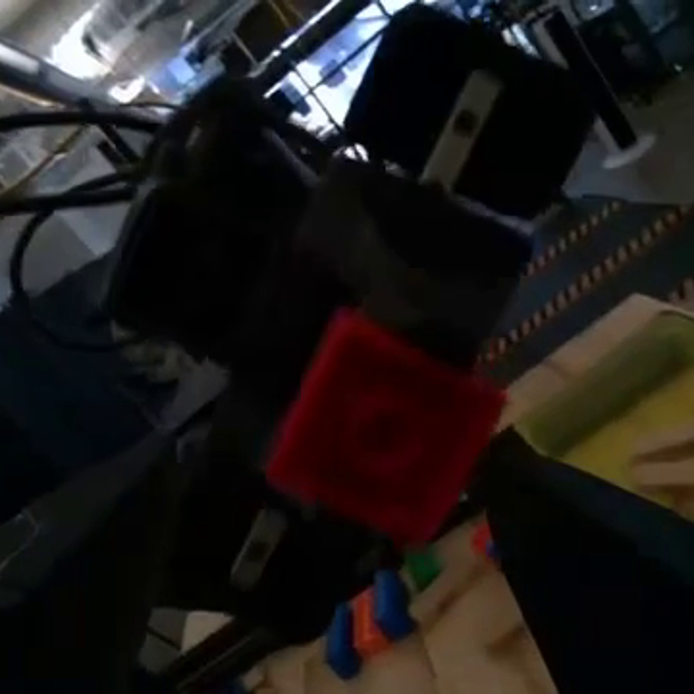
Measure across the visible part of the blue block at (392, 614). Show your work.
Real span ≈ 6.4 cm
Opposite edges: (384, 572), (398, 640)
Span in the image = √((398 - 384)² + (640 - 572)²) = 69 px
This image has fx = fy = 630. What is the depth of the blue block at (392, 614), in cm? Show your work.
Depth = focal length × real span / span in the image = 630 × 6.4 / 69 = 58.4 cm
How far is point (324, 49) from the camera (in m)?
4.161
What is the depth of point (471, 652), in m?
0.533
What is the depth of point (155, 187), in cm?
18.8
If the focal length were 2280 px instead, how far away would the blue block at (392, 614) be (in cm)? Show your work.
Depth = focal length × real span / span in the image = 2280 × 6.4 / 69 = 211.5 cm
